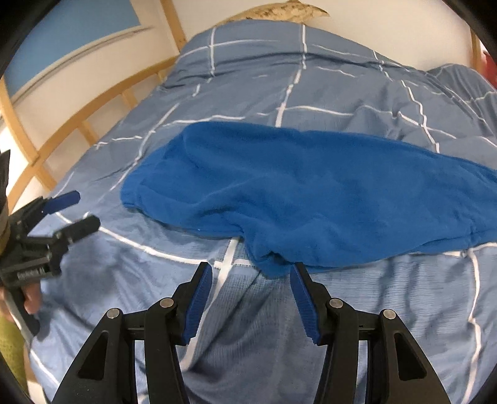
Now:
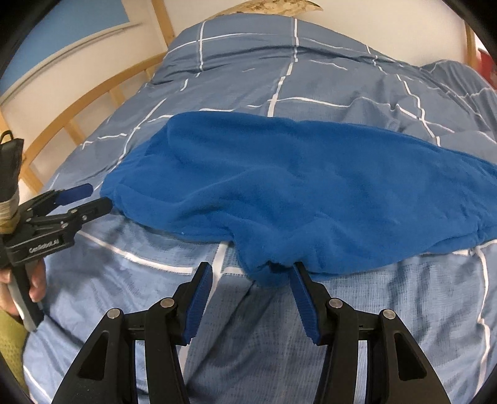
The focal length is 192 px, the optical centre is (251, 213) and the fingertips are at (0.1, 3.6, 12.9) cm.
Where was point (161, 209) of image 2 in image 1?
[178, 208]
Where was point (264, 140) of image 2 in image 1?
[271, 148]
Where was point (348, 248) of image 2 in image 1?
[342, 246]
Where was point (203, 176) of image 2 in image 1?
[216, 180]
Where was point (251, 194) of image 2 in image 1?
[258, 197]
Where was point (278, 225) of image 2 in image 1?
[281, 224]
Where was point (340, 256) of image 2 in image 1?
[334, 253]
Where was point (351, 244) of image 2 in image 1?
[344, 243]
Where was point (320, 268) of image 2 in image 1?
[316, 262]
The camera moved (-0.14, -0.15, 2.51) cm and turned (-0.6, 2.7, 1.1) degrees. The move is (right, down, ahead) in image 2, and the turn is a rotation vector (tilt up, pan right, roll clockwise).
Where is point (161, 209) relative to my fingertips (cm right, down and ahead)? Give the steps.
In image 1: (178, 208)
Lens distortion: small
With the camera's turn undone = (178, 208) rotated by (0.6, -2.7, -1.1) degrees = (167, 207)
Shift in x = 167 - 161 = 6 px, too small to triangulate
Depth by eye ≈ 15.5 cm
Right of the camera ≈ -7.9 cm
Down from the camera ≈ -0.4 cm
From the fingertips = (right, down, depth) - fingertips = (-7.9, -0.4, 15.5) - (0.1, 3.6, 12.9) = (-8.0, -4.0, 2.6) cm
Is that point where the fingertips would close? no
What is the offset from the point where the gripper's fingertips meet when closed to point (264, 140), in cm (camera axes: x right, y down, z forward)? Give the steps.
In image 1: (271, 148)
Lens distortion: small
With the camera's turn undone = (271, 148) rotated by (0.6, -2.7, -1.1) degrees = (261, 146)
Shift in y = 146 - 140 = 6 px, too small to triangulate
Depth by eye ≈ 19.0 cm
Right of the camera ≈ 1.4 cm
Down from the camera ≈ -7.7 cm
From the fingertips = (right, down, depth) - fingertips = (1.4, -7.7, 19.0) - (0.1, 3.6, 12.9) = (1.3, -11.3, 6.1) cm
Is that point where the fingertips would close? no
